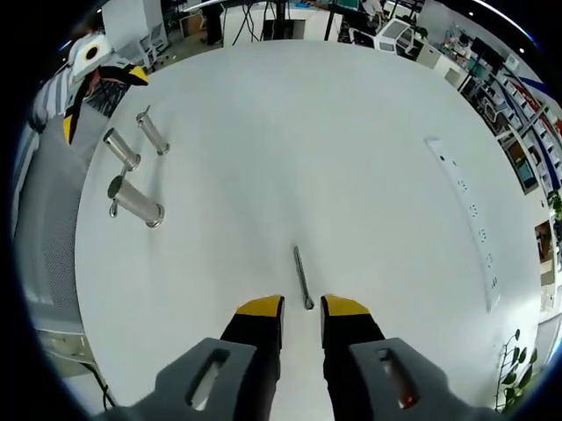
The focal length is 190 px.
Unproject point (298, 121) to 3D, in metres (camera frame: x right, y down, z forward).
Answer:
(0.006, -0.113, 0.204)

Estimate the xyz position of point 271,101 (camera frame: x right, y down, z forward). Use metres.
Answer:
(-0.029, -0.155, 0.218)

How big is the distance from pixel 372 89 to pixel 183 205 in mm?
345

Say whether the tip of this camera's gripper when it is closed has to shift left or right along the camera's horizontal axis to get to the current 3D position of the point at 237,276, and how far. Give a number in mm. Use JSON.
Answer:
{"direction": "left", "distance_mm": 48}

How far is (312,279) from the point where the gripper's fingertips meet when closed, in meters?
0.02

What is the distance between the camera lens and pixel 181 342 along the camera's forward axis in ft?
0.37

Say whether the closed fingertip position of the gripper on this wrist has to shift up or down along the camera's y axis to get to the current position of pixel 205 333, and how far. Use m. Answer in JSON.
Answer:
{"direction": "down", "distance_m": 0.035}

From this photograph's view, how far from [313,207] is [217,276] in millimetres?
102

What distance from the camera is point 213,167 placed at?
0.569 ft

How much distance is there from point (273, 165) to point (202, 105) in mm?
159

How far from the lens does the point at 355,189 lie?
175 millimetres

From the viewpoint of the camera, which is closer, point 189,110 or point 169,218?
point 169,218

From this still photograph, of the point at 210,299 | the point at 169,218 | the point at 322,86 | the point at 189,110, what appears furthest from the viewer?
the point at 322,86

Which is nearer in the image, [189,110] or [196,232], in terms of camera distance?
[196,232]

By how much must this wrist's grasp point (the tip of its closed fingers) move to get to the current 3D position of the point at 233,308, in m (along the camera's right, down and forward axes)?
(-0.051, 0.011, 0.003)

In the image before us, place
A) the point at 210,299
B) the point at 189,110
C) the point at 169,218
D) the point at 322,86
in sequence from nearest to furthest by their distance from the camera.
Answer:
1. the point at 210,299
2. the point at 169,218
3. the point at 189,110
4. the point at 322,86

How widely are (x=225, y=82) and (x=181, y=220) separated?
244mm

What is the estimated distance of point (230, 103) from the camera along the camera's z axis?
0.701ft

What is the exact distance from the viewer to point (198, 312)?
124mm

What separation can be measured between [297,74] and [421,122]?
0.756 feet

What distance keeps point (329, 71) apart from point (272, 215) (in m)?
0.30

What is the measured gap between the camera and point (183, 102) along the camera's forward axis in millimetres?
217

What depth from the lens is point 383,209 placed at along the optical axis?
16.9cm

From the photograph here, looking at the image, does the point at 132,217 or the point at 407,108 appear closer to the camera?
the point at 132,217

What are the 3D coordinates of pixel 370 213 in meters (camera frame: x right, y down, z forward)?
(0.073, -0.002, 0.167)

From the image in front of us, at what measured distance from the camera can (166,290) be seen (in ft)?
0.42

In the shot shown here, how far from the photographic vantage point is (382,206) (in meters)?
0.17
